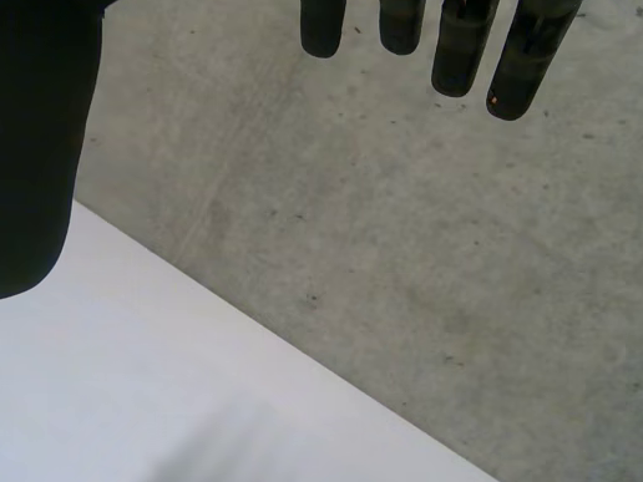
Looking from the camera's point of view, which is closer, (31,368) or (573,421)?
(31,368)

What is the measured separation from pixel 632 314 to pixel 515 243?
0.166 metres

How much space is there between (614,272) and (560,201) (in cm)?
11.2

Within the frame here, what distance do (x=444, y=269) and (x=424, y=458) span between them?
0.242 metres

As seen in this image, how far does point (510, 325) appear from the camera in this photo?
66.1 cm

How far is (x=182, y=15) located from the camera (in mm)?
695

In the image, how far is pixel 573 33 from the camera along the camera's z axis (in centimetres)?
60.1

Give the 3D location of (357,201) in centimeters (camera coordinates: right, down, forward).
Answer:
(4.8, -5.5, 68.0)

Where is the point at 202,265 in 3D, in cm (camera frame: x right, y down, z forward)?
(-18.0, 3.7, 73.7)

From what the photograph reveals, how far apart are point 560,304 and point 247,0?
23.17 inches

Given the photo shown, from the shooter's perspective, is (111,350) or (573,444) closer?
(111,350)

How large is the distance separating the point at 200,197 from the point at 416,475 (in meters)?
0.470

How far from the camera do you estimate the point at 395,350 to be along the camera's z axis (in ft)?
2.280

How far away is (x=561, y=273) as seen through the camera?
64.0 centimetres

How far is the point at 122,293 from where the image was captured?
0.603 metres

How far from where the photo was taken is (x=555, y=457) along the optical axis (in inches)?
26.41

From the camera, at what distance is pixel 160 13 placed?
702 mm

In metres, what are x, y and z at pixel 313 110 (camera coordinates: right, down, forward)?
(-0.011, -0.181, 0.676)

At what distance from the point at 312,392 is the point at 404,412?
0.157 meters

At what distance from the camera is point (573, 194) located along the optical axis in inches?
24.62
